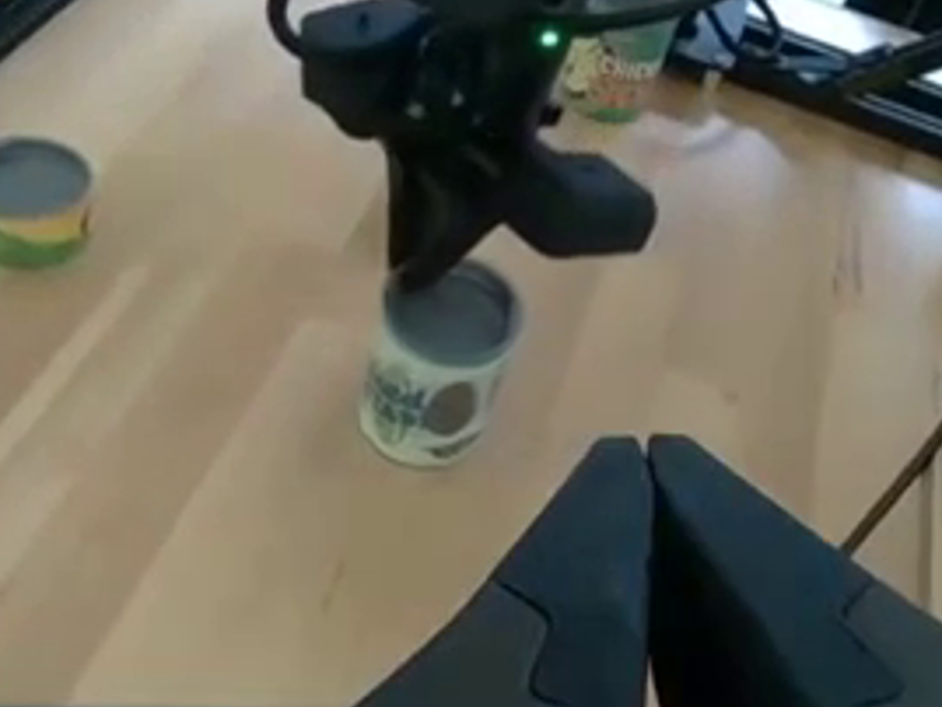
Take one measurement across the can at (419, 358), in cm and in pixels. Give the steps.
Actual span ~ 5.9 cm
Endpoints: (375, 349), (502, 376)
Apparent span = sqrt((502 - 375)**2 + (376 - 349)**2) = 130 px
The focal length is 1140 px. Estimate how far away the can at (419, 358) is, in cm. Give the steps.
Distance from the camera = focal length * actual span / apparent span = 1140 * 5.9 / 130 = 51.7 cm
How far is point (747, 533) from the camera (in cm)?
8.3
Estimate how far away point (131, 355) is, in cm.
55.6
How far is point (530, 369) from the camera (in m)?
0.612
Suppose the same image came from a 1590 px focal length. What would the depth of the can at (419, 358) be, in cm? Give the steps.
Distance from the camera = focal length * actual span / apparent span = 1590 * 5.9 / 130 = 72.2 cm
